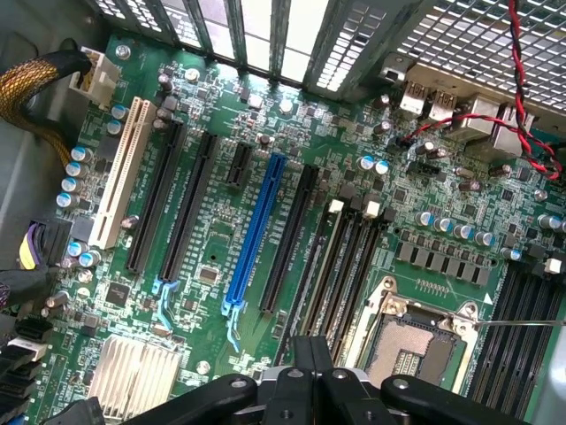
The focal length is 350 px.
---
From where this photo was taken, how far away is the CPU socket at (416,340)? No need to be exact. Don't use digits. Two hundred seventeen millimetres
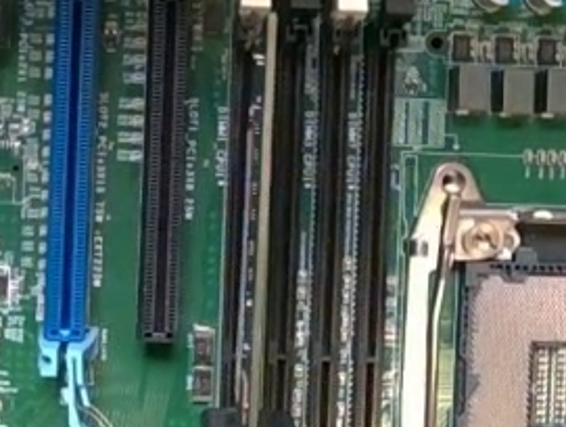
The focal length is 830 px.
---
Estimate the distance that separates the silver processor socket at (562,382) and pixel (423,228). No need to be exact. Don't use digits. Forty-nine millimetres
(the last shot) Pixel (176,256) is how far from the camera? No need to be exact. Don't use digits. One hundred eighty-eight millimetres
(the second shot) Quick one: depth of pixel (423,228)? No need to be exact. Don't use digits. One hundred ninety-eight millimetres
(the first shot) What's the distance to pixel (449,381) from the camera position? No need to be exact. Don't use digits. Two hundred twenty millimetres
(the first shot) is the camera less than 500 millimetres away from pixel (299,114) Yes
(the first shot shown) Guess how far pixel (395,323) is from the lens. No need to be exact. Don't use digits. Two hundred sixteen millimetres
